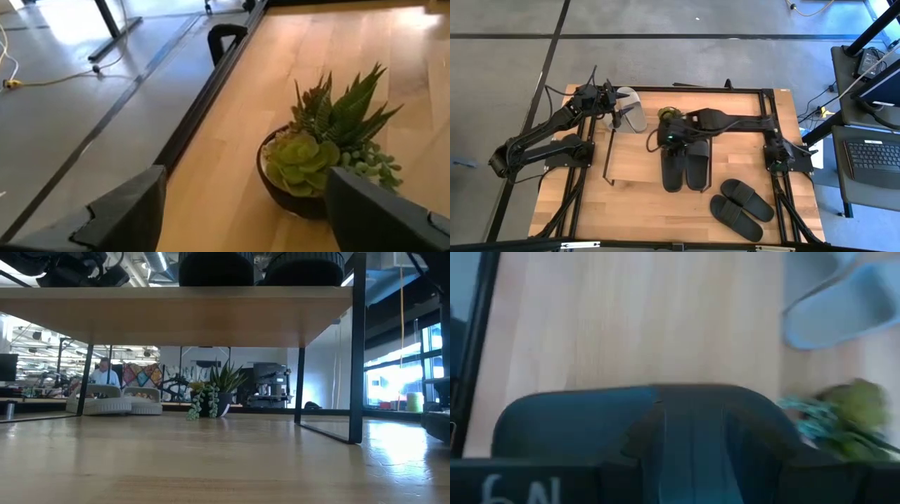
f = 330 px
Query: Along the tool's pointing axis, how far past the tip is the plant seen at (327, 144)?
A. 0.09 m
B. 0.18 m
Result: B. 0.18 m
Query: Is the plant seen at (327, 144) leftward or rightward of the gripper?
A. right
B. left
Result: A. right
